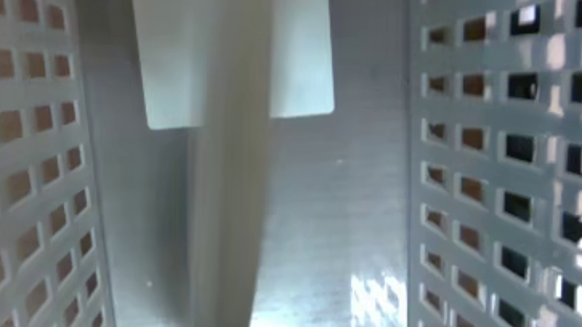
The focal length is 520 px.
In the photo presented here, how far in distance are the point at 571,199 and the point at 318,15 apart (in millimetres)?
90

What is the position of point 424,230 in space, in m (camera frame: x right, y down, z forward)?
(0.042, 0.022, 0.175)

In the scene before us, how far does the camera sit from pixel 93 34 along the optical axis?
0.520ft

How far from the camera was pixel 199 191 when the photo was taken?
0.170 m

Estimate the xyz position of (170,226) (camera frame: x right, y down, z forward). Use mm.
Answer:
(-41, 21, 171)

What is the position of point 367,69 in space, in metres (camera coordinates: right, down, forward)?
(0.024, -0.029, 0.173)

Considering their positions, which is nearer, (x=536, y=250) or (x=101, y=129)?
(x=536, y=250)

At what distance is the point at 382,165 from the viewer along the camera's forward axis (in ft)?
0.587

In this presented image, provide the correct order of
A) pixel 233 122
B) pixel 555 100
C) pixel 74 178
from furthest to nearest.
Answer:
pixel 233 122, pixel 74 178, pixel 555 100

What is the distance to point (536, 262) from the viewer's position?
123 mm

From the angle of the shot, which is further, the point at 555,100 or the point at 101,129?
the point at 101,129

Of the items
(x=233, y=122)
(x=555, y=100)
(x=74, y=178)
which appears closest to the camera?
(x=555, y=100)

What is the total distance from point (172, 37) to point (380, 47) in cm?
6.6

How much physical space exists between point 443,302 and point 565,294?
56 millimetres

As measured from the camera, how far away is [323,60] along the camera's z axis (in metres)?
0.170

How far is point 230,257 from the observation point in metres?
0.175

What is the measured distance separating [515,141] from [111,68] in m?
0.116

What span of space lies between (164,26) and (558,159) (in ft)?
0.366

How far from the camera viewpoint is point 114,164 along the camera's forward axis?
16.6 centimetres

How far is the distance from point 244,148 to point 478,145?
0.068 m

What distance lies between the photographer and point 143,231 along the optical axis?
0.558 ft

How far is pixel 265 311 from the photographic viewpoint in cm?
18.1

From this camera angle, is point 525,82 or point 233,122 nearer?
point 525,82
